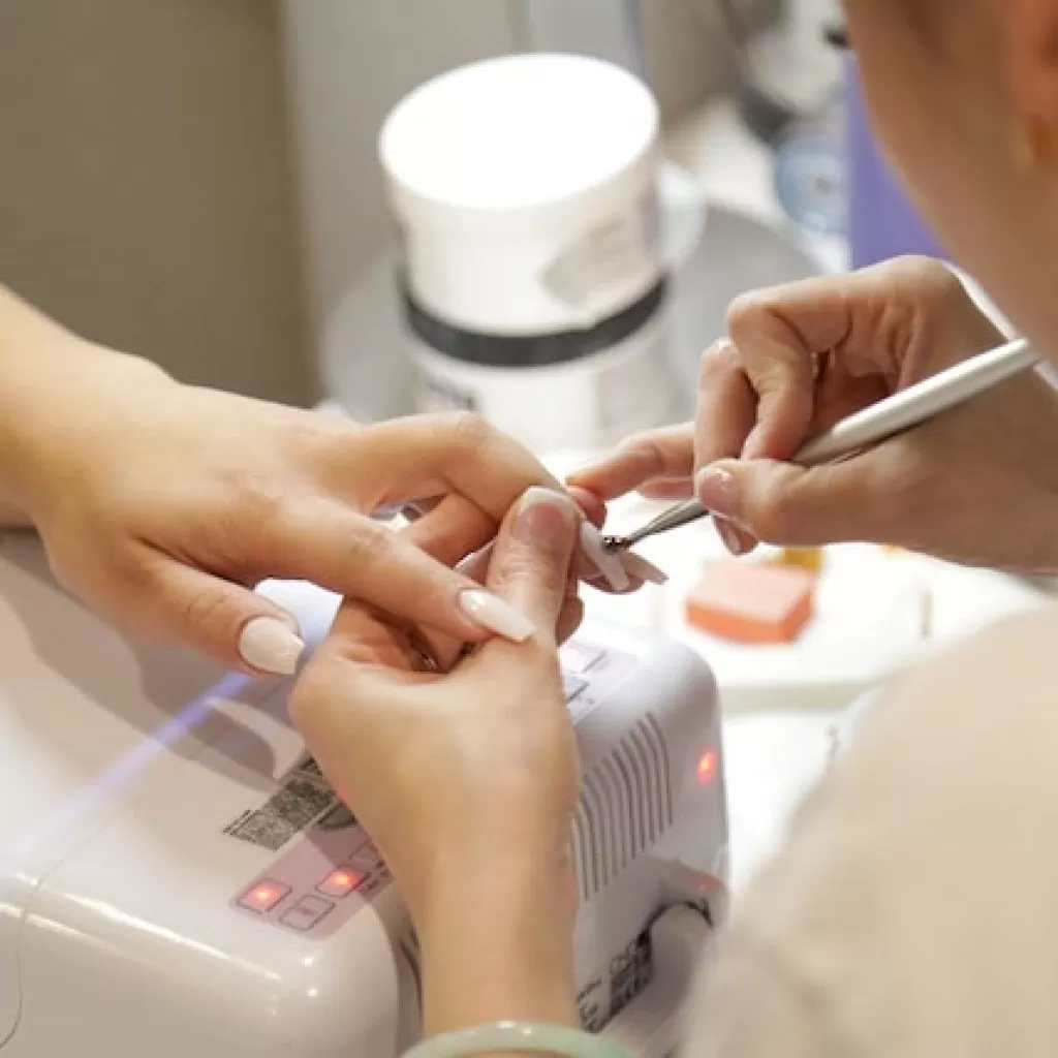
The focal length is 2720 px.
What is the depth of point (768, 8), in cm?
122.9
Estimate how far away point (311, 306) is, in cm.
123.9
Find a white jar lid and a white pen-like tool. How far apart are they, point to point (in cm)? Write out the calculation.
White jar lid: pixel (518, 134), depth ≈ 101.1 cm
White pen-like tool: pixel (875, 425), depth ≈ 76.7 cm
Gap across the image ≈ 15.5 cm
Depth gap = 101.1 - 76.7 = 24.4 cm
Distance = √(gap across the image² + depth gap²) = √(15.5² + 24.4²) = 28.9 cm
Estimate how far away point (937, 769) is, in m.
0.523
